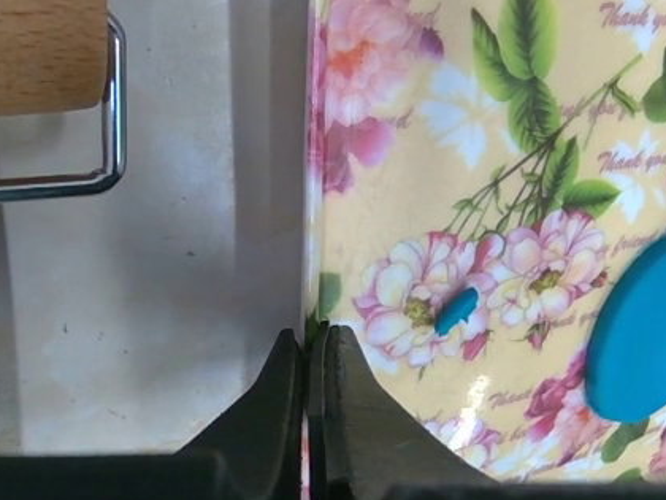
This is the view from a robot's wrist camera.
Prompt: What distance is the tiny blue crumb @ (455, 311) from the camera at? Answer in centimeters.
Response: 16.5

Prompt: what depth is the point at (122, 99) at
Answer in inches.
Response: 4.5

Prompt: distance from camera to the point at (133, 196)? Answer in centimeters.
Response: 12.4

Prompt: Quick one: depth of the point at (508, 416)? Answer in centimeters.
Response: 19.7

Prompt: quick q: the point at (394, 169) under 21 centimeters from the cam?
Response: yep

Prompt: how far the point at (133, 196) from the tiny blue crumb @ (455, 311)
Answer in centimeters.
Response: 8.1

